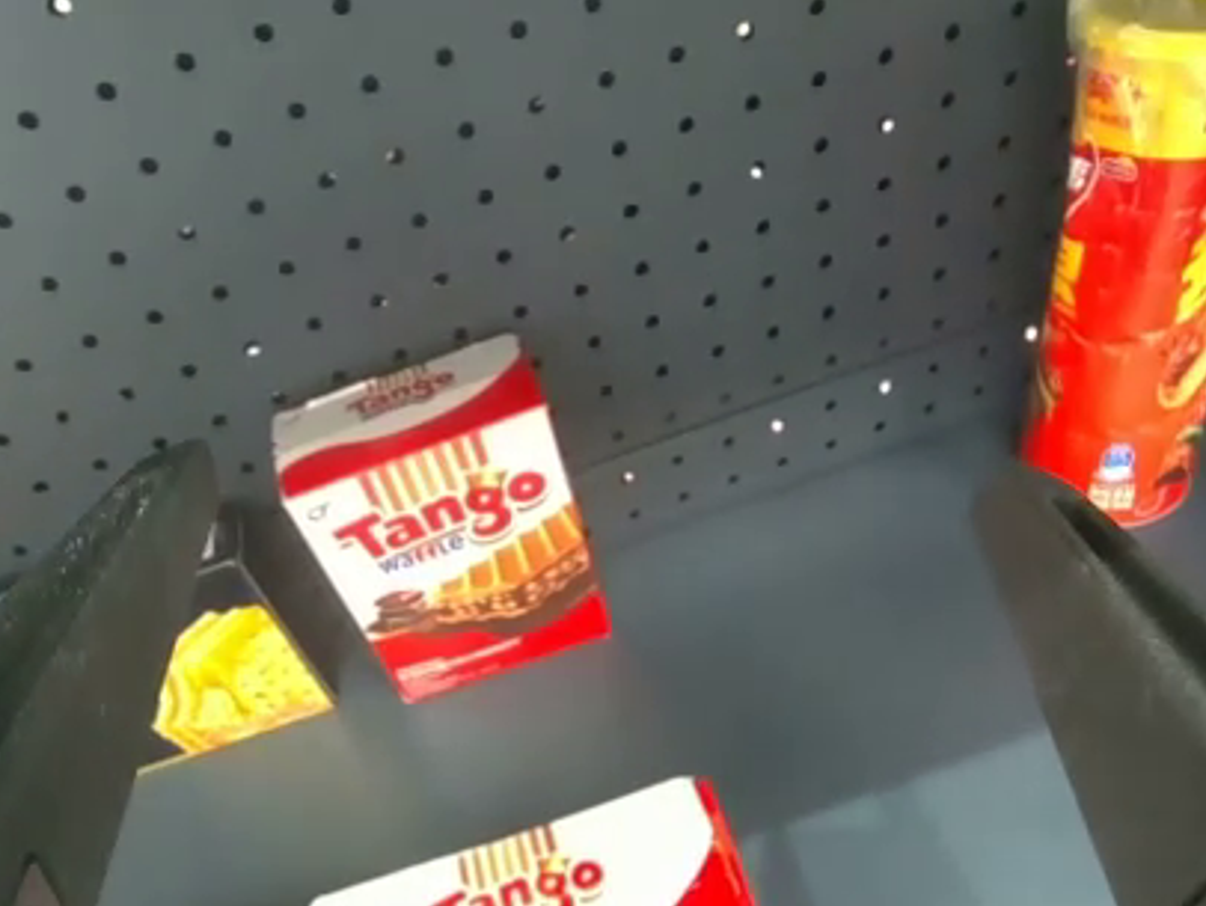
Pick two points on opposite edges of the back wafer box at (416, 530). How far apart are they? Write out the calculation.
True size ~ 9.7 cm
Opposite edges: (320, 564), (567, 479)
Apparent size = sqrt((567 - 320)**2 + (564 - 479)**2) = 261 px
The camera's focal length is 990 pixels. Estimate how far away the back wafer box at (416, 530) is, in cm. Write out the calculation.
Distance = focal length * true size / apparent size = 990 * 9.7 / 261 = 36.8 cm
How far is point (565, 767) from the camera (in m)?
0.397
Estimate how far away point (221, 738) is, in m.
0.439
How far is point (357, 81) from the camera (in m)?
0.309
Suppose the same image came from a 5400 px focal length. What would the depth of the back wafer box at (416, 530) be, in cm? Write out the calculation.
Distance = focal length * true size / apparent size = 5400 * 9.7 / 261 = 200.7 cm
